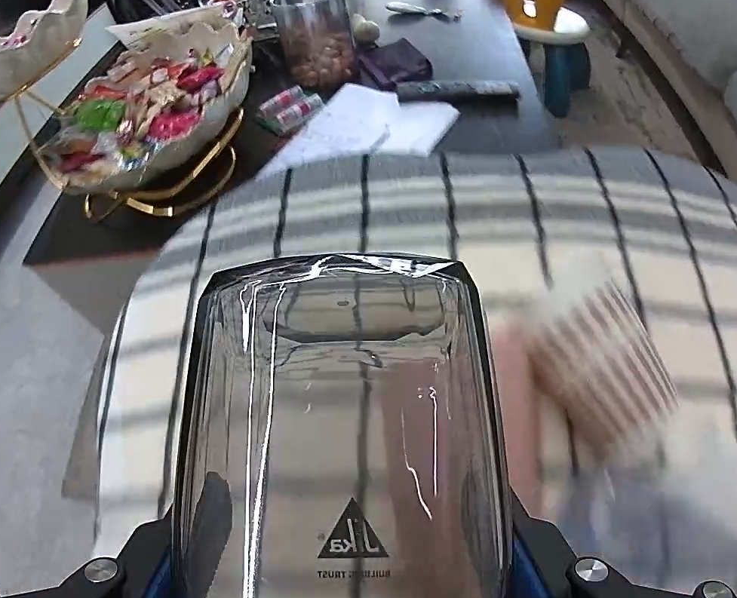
Prompt: Measure how far point (403, 164) and point (604, 21) are from each other. Measure in cm. Return JSON.
Response: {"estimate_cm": 185}

Prompt: If you stretched a string from point (298, 544) straight to point (418, 422), how long would it be, in cm? Return JSON.
Response: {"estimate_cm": 3}

Prompt: How far is point (465, 591) from point (671, 341), in cm? Return JSON.
Response: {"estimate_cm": 25}

